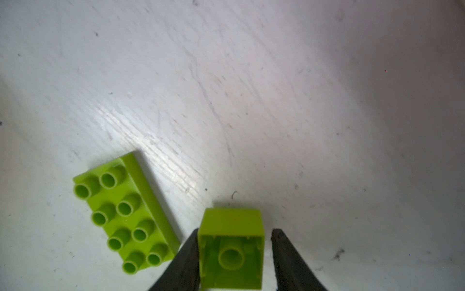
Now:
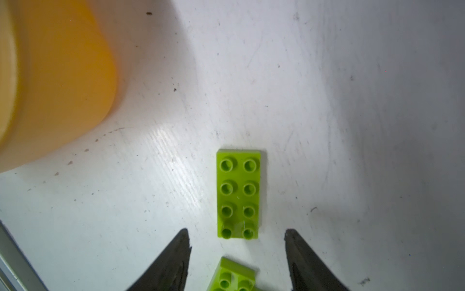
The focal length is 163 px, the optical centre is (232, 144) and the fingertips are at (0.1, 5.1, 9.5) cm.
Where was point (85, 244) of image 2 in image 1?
out of view
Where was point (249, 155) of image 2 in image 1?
[107, 167]
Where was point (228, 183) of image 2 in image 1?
[98, 211]
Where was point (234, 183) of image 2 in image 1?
[110, 206]
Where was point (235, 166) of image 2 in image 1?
[98, 188]
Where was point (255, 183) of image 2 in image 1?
[129, 198]
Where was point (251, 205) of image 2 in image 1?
[137, 225]
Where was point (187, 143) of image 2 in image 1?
[51, 179]
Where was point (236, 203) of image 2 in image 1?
[123, 229]
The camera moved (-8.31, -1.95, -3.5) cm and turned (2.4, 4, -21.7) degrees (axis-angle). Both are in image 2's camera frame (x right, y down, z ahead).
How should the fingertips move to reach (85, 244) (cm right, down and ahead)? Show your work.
Same point in image 1: out of view, so can't triangulate
Depth by eye ≈ 14.7 cm
Right of the camera ≈ -13.3 cm
Down from the camera ≈ 8.4 cm
From the fingertips = (right, down, depth) − fingertips = (-13.3, 8.4, 14.7) − (0.1, 5.1, 9.5) = (-13.4, 3.3, 5.2) cm
Between the fingers? no
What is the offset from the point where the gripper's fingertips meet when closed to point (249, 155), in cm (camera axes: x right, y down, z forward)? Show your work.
Same point in image 1: (107, 167)
Lens distortion: small
Corrected for the turn = (107, 167) rotated by (-2.4, -4, 21.7) degrees = (87, 122)
Parallax in x = 87 − 249 = -162 px
Pixels from centre = 87 − 232 = -145 px
Depth = (focal length × move right − pixels from centre × move ahead) ÷ parallax = (163 × (-8.31) − (-145) × (-3.5)) ÷ (-162) = (-1354.53 − 507.5) ÷ (-162) = -1862.03 ÷ (-162) = 11.5 cm
Right of the camera = (x − centre x) × depth ÷ focal length = (249 − 232) × 11.5 ÷ 163 = 1.2 cm
Down from the camera = (y − centre y) × depth ÷ focal length = (155 − 144) × 11.5 ÷ 163 = 0.8 cm
From the fingertips = (right, down, depth) − fingertips = (1.2, 0.8, 11.5) − (0.1, 5.1, 9.5) = (1.1, -4.3, 2.0) cm
Between the fingers? no
